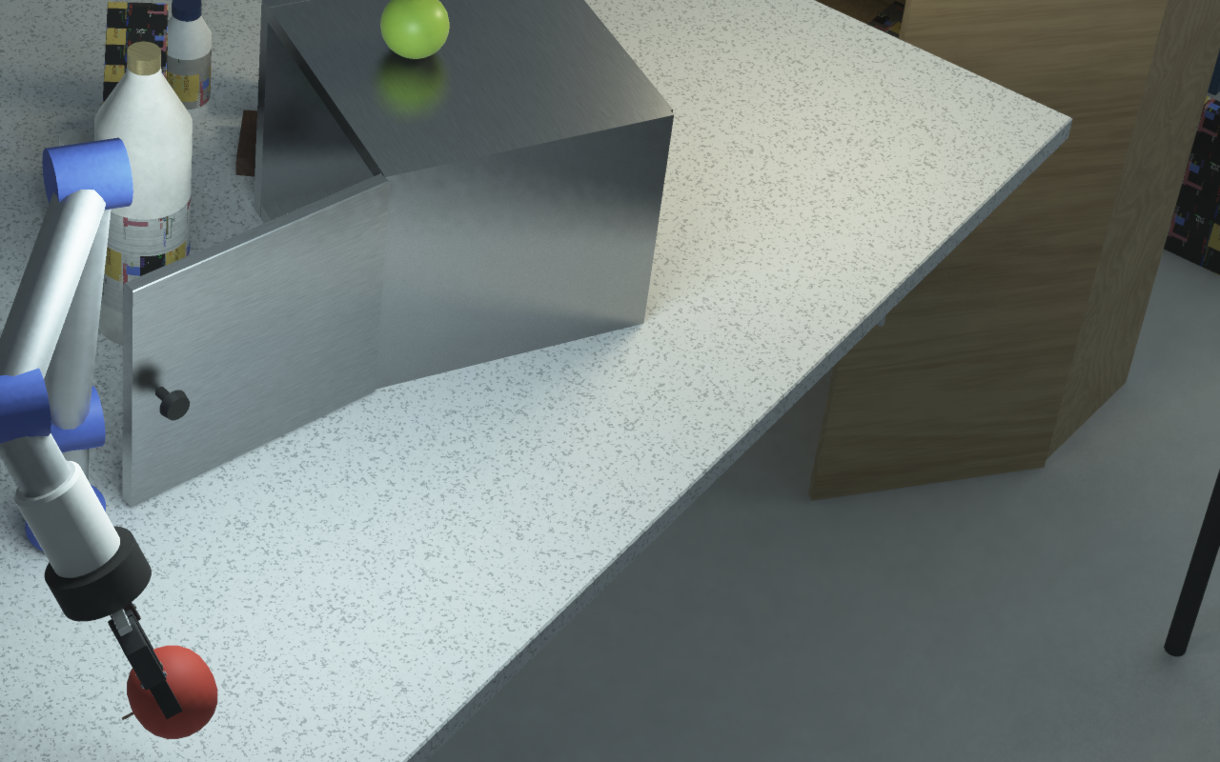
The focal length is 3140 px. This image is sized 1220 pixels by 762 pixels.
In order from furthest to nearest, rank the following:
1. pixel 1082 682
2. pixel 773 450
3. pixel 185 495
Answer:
1. pixel 773 450
2. pixel 1082 682
3. pixel 185 495

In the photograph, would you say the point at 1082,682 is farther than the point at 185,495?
Yes

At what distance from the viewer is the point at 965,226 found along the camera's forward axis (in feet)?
10.686

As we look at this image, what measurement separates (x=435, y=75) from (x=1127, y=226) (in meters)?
1.391

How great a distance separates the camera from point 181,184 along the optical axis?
9.393ft

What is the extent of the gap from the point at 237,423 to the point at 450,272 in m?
0.243

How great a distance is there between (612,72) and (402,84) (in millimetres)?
200

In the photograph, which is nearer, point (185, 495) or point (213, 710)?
point (213, 710)

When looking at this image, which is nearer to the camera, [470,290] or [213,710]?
[213,710]

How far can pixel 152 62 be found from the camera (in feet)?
9.146

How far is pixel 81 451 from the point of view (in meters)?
2.690

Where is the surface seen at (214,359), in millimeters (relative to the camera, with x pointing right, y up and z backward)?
(-347, 19, -2760)

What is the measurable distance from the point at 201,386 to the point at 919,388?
1.472m

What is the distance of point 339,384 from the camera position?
290.5 centimetres

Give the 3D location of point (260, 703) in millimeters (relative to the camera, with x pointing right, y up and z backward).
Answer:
(-293, -271, -2641)

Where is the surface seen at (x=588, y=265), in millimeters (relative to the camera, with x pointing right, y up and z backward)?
(-20, 110, -2981)

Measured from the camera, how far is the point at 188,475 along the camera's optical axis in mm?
2828

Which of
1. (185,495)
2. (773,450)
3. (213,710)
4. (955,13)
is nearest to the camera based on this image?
(213,710)

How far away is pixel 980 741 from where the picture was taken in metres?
3.821

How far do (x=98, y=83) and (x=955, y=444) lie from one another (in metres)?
1.361

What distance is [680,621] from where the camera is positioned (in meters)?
3.922

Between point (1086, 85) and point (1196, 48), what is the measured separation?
0.748ft

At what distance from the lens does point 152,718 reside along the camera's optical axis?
2.453 m
